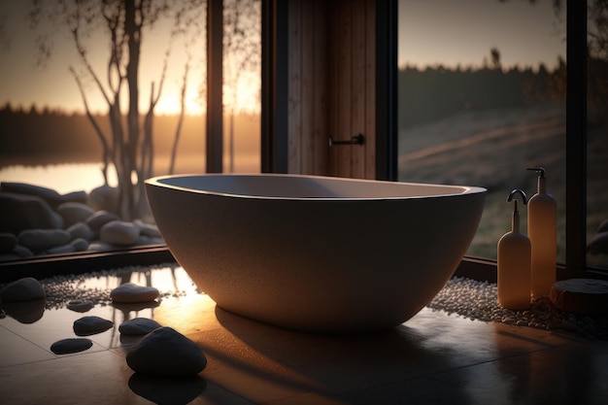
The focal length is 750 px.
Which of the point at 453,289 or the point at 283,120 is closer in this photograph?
the point at 453,289

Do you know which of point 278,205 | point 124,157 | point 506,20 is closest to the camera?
point 278,205

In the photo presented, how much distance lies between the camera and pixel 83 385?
7.30ft

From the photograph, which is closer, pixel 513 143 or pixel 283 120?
pixel 283 120

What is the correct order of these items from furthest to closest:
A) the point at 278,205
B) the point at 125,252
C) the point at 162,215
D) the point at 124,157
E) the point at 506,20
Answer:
the point at 506,20, the point at 124,157, the point at 125,252, the point at 162,215, the point at 278,205

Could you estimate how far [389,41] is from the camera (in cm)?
467

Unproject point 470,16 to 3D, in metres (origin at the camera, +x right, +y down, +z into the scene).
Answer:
(1.58, -1.77, 7.17)

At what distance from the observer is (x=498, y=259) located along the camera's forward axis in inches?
124

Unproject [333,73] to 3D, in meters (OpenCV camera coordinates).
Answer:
(0.20, -0.89, 5.18)

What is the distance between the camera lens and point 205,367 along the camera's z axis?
2.39 metres

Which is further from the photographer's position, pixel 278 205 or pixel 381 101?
pixel 381 101

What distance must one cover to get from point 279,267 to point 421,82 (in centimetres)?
511

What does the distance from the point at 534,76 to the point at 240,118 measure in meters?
2.80

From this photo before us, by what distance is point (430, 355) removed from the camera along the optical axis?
254 cm

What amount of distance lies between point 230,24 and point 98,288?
2.50 m

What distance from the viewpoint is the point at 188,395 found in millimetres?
2139

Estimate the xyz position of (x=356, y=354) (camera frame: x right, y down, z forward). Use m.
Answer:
(0.18, 0.51, 2.56)

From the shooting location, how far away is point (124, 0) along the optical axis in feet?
18.3

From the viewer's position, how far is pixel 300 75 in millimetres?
5090

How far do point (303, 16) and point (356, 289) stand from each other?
2.94 m

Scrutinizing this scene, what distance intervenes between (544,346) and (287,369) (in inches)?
37.5

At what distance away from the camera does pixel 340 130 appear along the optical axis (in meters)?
5.15

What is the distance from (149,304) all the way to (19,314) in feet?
1.77
